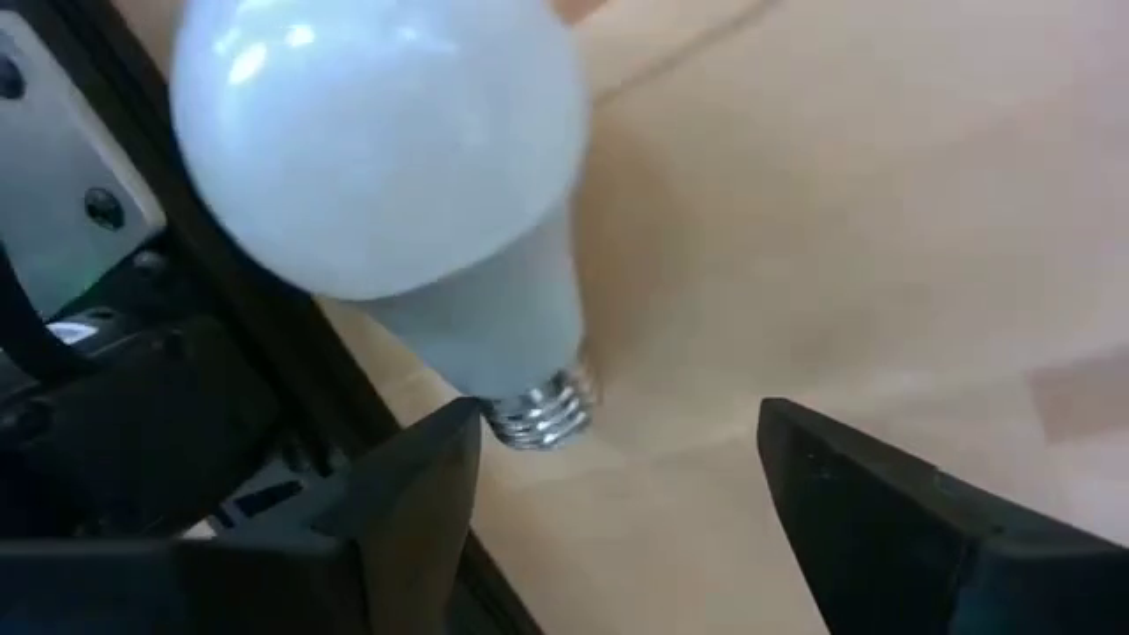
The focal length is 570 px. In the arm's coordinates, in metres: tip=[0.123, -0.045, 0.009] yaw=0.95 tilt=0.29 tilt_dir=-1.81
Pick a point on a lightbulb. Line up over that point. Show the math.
Lightbulb: at (381, 159)
Going straight down, the gripper lands at: (641, 366)
Offset right in the picture ≈ -0.020 m
Offset up in the picture ≈ 0.054 m
Picture right, in the arm's axes = (cos(yaw), sin(yaw)) = (cos(0.95), sin(0.95)) = (0.582, 0.813)
Picture up, in the arm's axes = (-sin(yaw), cos(yaw)) = (-0.813, 0.582)
Move = offset right × picture right + offset up × picture up = -0.020 × (0.582, 0.813) + 0.054 × (-0.813, 0.582) = (-0.056, 0.015) m
New position = tip + move = (0.123, -0.045) + (-0.056, 0.015) = (0.067, -0.030) m
Length of the move = √((-0.056)² + 0.015²) = 0.058 m
Lined up before the move (within 0.02 m)? 0.058 ≥ 0.02, so no
